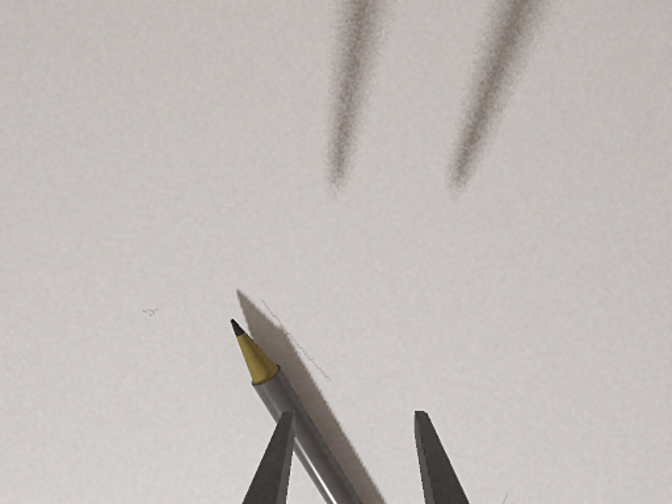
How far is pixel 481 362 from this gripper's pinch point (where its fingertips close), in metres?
0.04

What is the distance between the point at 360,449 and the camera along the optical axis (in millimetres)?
140

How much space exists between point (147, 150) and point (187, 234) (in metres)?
0.02

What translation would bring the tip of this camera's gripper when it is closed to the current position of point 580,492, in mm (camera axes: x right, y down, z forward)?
(62, 32, 39)

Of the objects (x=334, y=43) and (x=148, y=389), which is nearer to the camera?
(x=334, y=43)

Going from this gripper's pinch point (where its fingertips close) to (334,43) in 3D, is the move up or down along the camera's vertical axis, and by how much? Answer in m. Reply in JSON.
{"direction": "up", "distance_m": 0.076}

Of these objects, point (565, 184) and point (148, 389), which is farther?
point (148, 389)

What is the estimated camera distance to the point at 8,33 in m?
0.11

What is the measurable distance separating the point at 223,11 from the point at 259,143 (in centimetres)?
2.7

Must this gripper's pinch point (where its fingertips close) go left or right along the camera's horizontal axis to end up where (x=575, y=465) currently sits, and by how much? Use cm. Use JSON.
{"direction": "right", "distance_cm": 5.9}

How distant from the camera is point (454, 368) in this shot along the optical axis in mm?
132

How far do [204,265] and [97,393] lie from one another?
0.154 feet

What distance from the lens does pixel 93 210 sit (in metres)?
0.12

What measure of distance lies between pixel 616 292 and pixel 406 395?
56mm

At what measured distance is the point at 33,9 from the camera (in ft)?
0.36

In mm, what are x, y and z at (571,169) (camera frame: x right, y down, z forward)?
(51, -18, 116)

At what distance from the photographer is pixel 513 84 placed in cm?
11.1

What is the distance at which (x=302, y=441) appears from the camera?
131 millimetres

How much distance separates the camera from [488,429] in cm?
13.7

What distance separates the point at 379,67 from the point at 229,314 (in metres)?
0.07

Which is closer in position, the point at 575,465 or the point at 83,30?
the point at 83,30

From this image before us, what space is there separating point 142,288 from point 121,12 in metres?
0.06

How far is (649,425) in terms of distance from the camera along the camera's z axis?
13.5 cm

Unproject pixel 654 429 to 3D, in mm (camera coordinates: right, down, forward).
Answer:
(81, 45, 135)

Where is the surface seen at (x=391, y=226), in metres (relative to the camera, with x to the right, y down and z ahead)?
(0.013, -0.006, 0.121)
